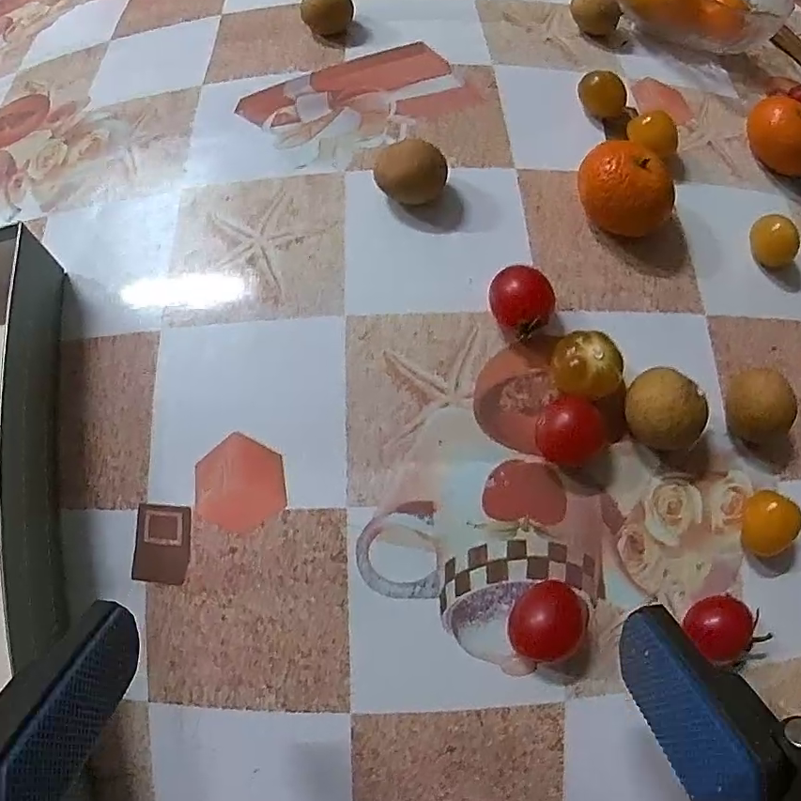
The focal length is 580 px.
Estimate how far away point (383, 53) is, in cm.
22.2
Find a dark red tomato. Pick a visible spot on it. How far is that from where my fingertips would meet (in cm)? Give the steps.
Where the fingertips would meet: at (374, 590), depth ≈ 13.1 cm
Dark red tomato: at (523, 300), depth ≈ 17.1 cm
Forward = object depth - fingertip depth = 17.1 - 13.1 = 4.0 cm
Right of the fingertips ≈ 4.6 cm
Down from the fingertips ≈ -7.8 cm
Distance = √(forward² + right² + down²) = √(4.0² + 4.6² + (-7.8)²) = 9.9 cm
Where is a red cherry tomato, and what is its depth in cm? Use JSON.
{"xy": [545, 626], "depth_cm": 14.8}
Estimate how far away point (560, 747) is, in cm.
15.5
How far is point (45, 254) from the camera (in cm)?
18.5
